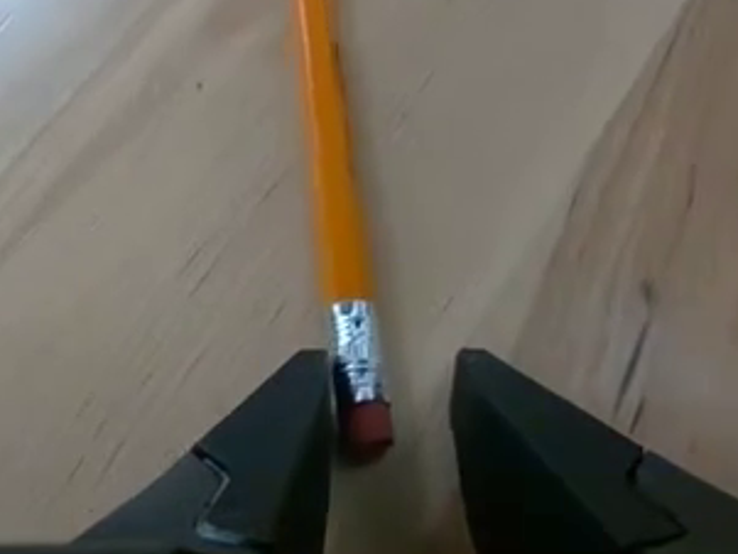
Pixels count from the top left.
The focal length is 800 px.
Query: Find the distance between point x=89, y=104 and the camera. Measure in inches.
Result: 4.9 in.
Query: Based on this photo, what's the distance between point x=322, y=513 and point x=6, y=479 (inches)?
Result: That's roughly 1.7 in.
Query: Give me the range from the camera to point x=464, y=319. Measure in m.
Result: That's 0.109 m.
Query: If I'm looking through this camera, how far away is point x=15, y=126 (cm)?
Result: 12.2 cm, roughly.
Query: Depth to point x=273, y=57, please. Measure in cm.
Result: About 12.7 cm from the camera.
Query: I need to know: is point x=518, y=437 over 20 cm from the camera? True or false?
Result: False
